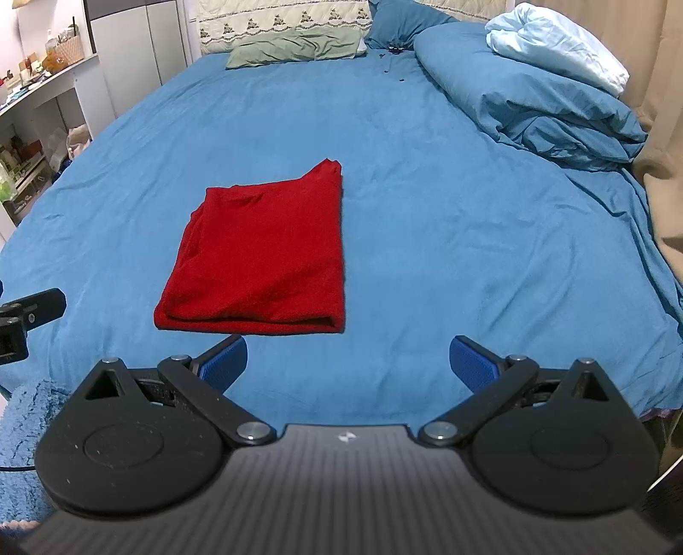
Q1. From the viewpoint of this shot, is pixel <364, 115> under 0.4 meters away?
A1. No

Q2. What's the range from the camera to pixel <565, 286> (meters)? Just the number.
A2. 0.367

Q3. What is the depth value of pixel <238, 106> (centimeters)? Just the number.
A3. 80.4

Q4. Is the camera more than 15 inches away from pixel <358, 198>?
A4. Yes

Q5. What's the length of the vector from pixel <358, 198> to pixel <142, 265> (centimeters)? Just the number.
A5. 33.0

